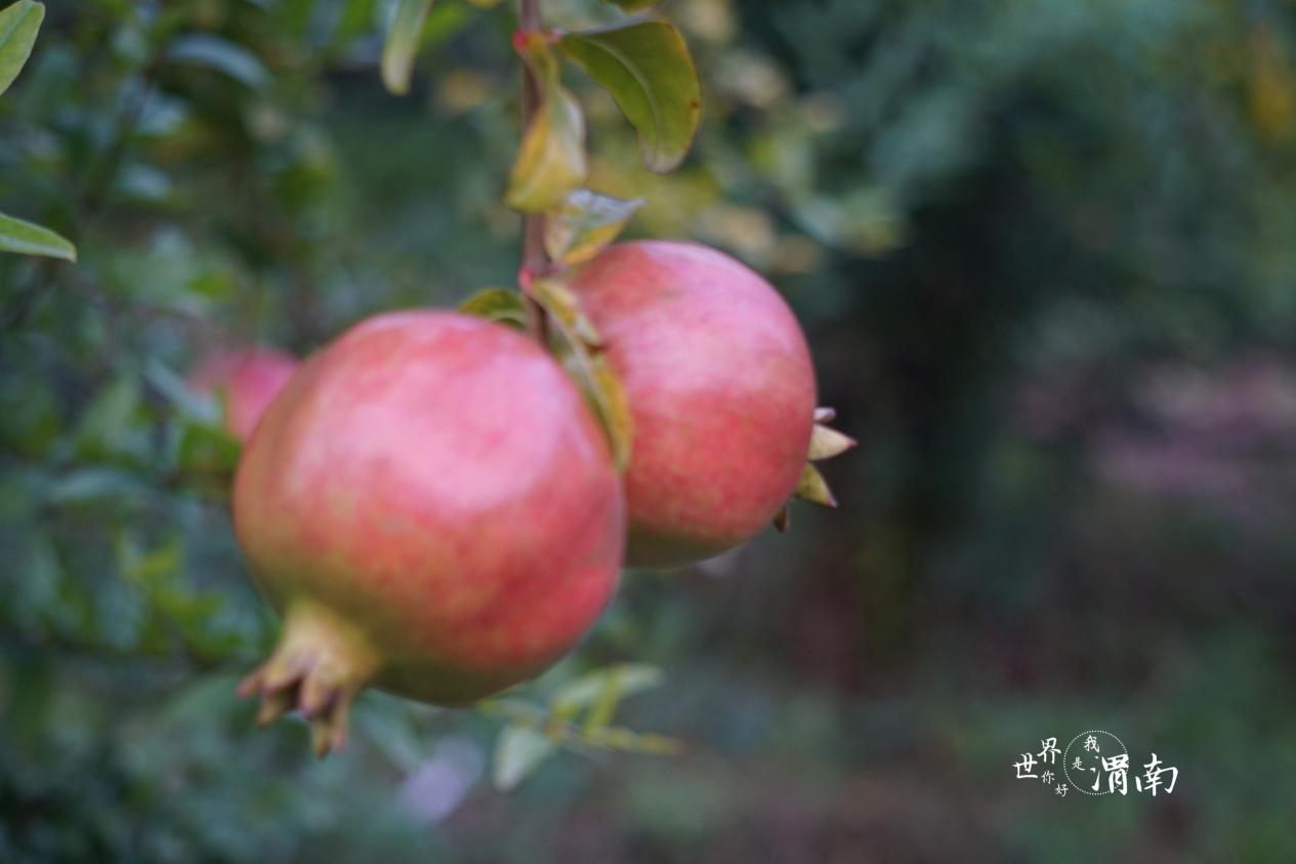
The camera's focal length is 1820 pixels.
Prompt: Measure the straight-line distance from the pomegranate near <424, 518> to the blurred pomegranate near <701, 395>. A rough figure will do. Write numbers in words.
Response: eight centimetres

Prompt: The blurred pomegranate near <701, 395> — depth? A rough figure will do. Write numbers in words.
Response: forty-three centimetres

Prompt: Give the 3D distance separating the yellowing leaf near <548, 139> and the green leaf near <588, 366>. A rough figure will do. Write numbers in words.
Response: five centimetres

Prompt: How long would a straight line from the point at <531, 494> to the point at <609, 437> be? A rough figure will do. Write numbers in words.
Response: three centimetres

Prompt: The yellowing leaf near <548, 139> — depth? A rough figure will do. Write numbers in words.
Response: forty-two centimetres

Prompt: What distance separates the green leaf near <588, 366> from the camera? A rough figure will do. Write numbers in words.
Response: forty-one centimetres

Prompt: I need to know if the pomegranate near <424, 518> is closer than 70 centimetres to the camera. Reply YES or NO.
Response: YES

